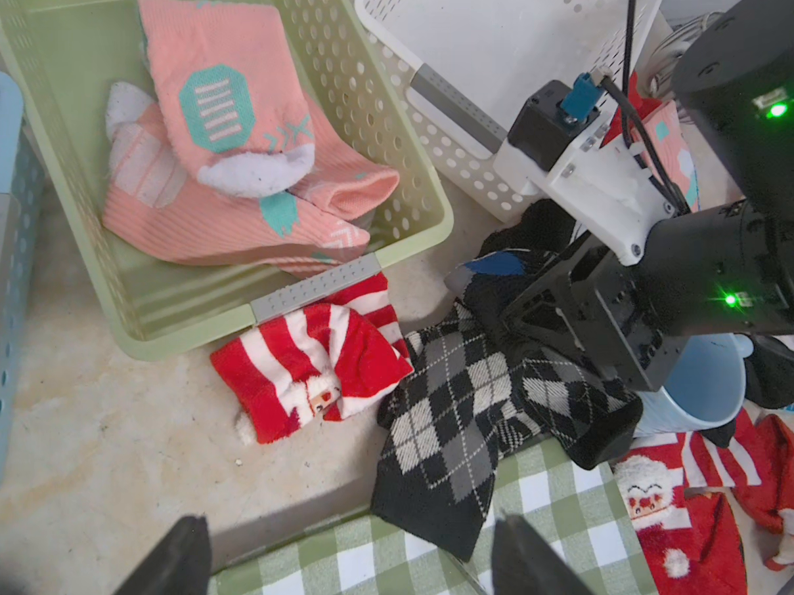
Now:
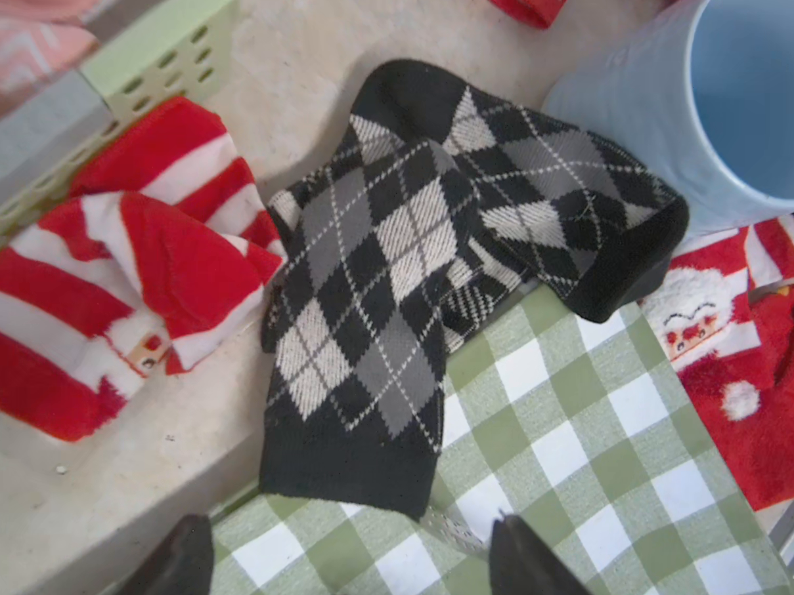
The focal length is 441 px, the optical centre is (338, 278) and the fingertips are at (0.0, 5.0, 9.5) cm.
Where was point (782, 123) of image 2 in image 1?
[700, 376]
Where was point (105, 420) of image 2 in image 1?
[282, 436]
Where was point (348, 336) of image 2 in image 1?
[444, 425]
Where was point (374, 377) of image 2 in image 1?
[453, 456]
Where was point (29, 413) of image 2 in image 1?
[254, 415]
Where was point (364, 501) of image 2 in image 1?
[432, 540]
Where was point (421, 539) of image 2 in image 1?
out of view
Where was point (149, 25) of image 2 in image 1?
[406, 242]
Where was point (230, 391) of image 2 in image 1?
[349, 446]
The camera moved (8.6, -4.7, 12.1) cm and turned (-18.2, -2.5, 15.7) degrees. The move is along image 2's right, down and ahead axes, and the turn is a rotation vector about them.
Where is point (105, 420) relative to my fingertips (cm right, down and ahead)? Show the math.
Match in image 1: (282, 436)
Lens distortion: small
Without the rotation = (282, 436) rotated by (18.2, 2.5, -15.7) degrees = (328, 297)
Shift in x = 328 − 105 = 223 px
Pixels from centre = 328 − 338 = -10 px
Depth = (focal length × move right − pixels from centre × move ahead) ÷ shift = (441 × 8.6 − (-10) × 12.1) ÷ 223 = (3792.6 − (-121)) ÷ 223 = 3913.6 ÷ 223 = 17.5 cm
Right of the camera ≈ -9.3 cm
Down from the camera ≈ 5.3 cm
Offset = (right, down, depth) − fingertips = (-9.3, 5.3, 17.5) − (0.0, 5.0, 9.5) = (-9.3, 0.3, 8.0) cm
Between the fingers? no
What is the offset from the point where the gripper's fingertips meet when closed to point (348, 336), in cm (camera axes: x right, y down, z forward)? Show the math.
Match in image 1: (444, 425)
Lens distortion: small
Without the rotation = (444, 425) rotated by (18.2, 2.5, -15.7) degrees = (476, 247)
Shift in x = 476 − 348 = 128 px
Pixels from centre = 476 − 338 = 138 px
Depth = (focal length × move right − pixels from centre × move ahead) ÷ shift = (441 × 8.6 − 138 × 12.1) ÷ 128 = (3792.6 − 1669.8) ÷ 128 = 2122.8 ÷ 128 = 16.6 cm
Right of the camera = (x − centre x) × depth ÷ focal length = (348 − 338) × 16.6 ÷ 441 = 0.4 cm
Down from the camera = (y − centre y) × depth ÷ focal length = (336 − 278) × 16.6 ÷ 441 = 2.2 cm
Offset = (right, down, depth) − fingertips = (0.4, 2.2, 16.6) − (0.0, 5.0, 9.5) = (0.4, -2.8, 7.1) cm
Between the fingers? no
